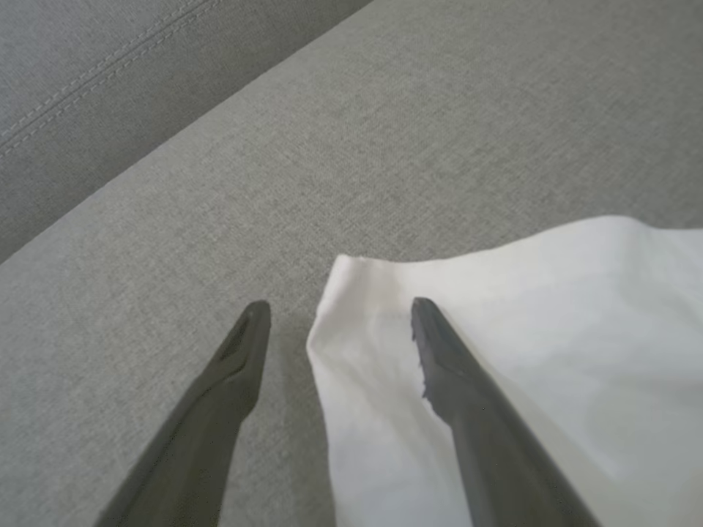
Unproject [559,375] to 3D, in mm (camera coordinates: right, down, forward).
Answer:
(54, 29, 92)

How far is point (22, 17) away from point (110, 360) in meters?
0.247

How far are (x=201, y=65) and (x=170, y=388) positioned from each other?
23.3 cm

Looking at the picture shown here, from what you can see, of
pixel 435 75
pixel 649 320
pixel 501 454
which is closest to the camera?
pixel 501 454

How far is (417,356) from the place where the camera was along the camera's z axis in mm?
101

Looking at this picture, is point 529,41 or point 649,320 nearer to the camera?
point 649,320

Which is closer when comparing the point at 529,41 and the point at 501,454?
the point at 501,454

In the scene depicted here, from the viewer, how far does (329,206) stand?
0.414 feet

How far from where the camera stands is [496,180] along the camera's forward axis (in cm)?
12.3

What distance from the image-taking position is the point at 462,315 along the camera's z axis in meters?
0.103

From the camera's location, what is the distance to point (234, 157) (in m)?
0.147

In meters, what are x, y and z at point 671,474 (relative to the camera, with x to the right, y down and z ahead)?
(0.075, 0.049, 0.080)

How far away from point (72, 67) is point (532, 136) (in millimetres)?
265

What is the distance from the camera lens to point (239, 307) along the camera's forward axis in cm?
11.4

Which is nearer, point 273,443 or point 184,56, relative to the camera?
point 273,443

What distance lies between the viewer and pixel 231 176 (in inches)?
5.56

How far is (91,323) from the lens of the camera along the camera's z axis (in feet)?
0.393

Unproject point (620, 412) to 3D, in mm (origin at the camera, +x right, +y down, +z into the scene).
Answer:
(66, 37, 86)

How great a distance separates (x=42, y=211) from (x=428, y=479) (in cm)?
28.1

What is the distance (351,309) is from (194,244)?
64 mm

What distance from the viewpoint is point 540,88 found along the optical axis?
13.8cm

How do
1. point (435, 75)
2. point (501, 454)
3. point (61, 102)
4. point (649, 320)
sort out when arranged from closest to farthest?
point (501, 454) < point (649, 320) < point (435, 75) < point (61, 102)

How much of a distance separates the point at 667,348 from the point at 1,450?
19.8 centimetres
